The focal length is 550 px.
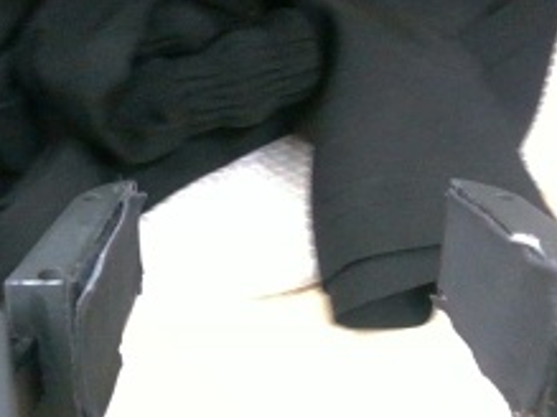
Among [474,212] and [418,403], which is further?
[418,403]

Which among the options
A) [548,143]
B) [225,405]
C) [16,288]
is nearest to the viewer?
[16,288]

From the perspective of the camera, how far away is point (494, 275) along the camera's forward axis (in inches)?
2.98

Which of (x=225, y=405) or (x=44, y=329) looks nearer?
(x=44, y=329)

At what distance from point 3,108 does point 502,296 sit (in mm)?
145

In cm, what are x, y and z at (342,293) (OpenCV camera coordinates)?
(1.8, 2.4, 16.0)

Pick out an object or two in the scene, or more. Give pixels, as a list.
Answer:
- black garment [130,67]

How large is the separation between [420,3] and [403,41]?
33 mm

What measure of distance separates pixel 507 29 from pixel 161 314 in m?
0.17

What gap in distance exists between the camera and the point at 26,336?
63mm

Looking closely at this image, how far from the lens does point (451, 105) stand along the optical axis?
181mm

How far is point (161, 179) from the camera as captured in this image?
0.17m

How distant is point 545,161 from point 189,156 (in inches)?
4.70

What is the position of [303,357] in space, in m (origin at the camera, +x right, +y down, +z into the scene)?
(0.007, 0.041, 0.157)

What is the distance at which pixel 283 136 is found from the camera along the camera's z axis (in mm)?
186

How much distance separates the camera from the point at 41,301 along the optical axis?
6.3 centimetres

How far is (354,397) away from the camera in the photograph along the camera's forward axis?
151mm

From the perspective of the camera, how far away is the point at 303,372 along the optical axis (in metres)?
0.15
